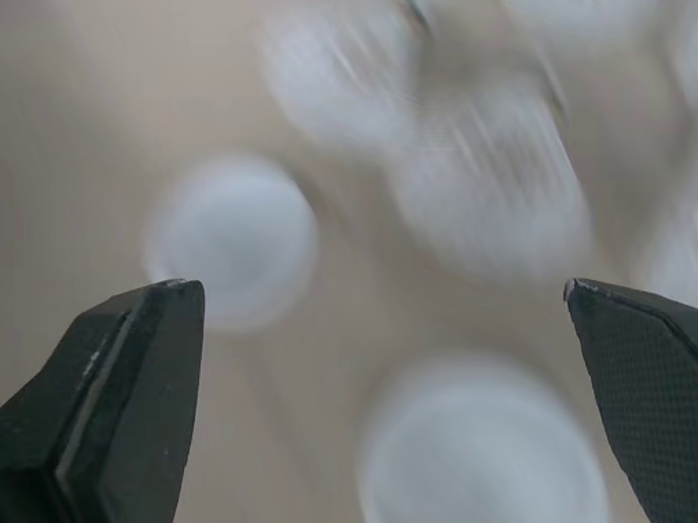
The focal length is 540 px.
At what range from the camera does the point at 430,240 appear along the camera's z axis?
189 millimetres

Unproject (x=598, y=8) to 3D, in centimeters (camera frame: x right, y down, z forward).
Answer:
(9.7, -9.8, 20.9)

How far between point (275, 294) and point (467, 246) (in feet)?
0.226

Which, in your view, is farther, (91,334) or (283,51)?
(283,51)

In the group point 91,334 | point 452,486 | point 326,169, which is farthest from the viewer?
point 326,169

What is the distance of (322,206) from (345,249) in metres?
0.021

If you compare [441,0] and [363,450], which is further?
[441,0]

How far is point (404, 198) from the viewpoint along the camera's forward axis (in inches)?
7.79

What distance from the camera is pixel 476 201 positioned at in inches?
7.52

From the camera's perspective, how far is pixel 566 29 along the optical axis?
20.9 cm

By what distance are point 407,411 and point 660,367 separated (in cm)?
9.9

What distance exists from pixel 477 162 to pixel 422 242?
3.6 cm

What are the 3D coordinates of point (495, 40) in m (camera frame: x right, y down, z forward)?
(0.058, -0.088, 0.216)

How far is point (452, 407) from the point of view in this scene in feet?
0.533

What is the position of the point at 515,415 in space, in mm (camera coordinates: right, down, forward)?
(47, 44, 157)

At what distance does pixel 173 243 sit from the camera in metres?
0.210

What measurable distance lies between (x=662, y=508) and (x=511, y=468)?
0.081 meters

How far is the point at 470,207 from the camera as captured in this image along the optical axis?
0.625 feet

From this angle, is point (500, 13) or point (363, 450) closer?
point (363, 450)

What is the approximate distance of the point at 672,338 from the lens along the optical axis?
0.073 m

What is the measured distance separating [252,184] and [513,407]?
4.91 inches

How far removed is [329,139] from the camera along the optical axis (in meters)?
0.216

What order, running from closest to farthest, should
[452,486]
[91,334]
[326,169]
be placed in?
[91,334] → [452,486] → [326,169]
